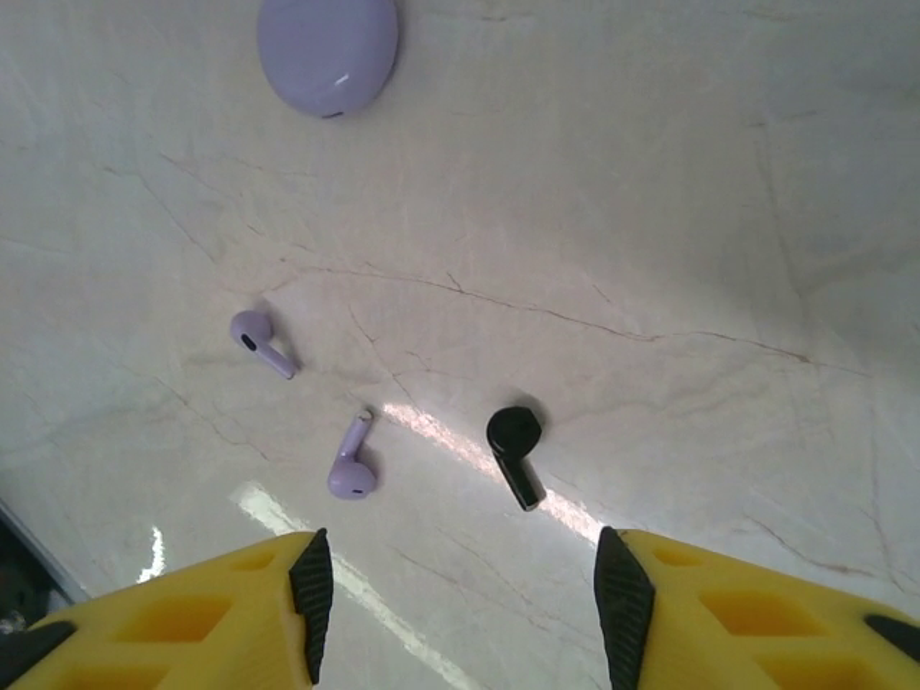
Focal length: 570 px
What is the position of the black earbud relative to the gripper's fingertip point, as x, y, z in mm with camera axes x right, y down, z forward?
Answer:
(17, -8, 75)
